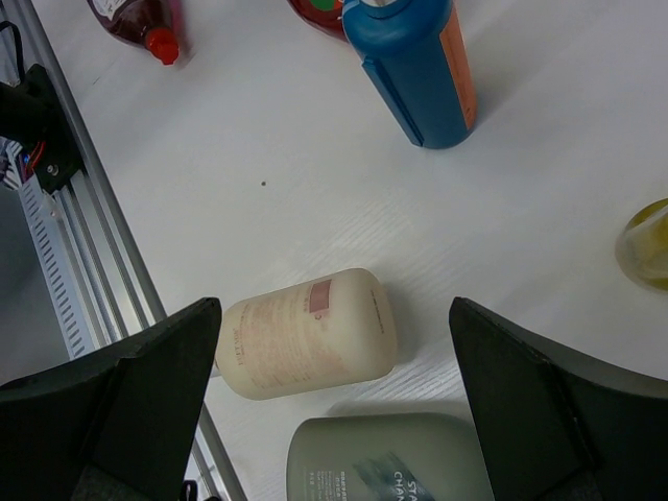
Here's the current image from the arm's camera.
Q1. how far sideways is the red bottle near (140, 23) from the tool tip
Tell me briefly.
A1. Around 20.6 cm left.

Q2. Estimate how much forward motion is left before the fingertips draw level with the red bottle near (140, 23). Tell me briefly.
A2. 38.3 cm.

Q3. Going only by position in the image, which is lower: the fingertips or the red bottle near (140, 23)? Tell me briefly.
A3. In the image, the fingertips appear lower than the red bottle near (140, 23).

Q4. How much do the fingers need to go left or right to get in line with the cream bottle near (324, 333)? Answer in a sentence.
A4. I'd say 0.7 cm left.

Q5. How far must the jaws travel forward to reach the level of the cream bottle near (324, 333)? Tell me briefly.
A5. Approximately 4.5 cm.

